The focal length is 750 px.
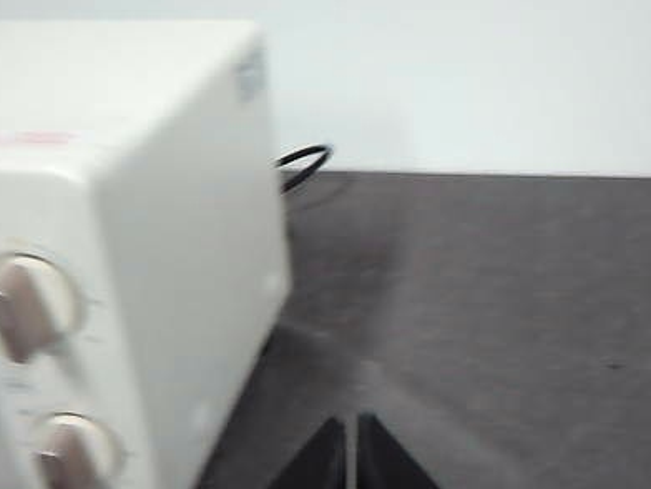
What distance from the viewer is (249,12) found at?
0.649 m

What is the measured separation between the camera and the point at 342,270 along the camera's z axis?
53.1cm

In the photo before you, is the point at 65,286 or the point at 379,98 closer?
the point at 65,286

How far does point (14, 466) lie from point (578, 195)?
0.445 meters

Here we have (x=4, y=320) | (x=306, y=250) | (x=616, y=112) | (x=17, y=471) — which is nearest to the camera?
(x=4, y=320)

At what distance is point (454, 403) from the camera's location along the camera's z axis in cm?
39.2

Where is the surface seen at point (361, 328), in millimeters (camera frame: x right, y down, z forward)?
(22, 53, 467)

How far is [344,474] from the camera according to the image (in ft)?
0.369

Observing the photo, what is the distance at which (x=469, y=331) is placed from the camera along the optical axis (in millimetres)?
455

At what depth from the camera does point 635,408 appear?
0.374 meters

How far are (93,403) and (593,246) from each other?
379 mm

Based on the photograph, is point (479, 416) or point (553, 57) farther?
point (553, 57)

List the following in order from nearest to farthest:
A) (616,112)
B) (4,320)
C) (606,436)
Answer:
(4,320)
(606,436)
(616,112)

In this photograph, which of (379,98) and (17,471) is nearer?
(17,471)

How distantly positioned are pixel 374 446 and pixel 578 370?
33.5 cm

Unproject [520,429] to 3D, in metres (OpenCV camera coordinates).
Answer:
(0.096, 0.092, 0.366)

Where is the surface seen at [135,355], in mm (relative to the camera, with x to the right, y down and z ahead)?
(-69, 40, 273)

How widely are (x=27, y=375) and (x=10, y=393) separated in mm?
11

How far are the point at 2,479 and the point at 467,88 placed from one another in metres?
0.480

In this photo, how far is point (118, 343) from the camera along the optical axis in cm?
26.6

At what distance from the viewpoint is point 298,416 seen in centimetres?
39.7

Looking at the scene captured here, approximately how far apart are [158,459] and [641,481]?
0.679ft

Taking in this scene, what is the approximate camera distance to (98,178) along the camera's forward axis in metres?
0.244
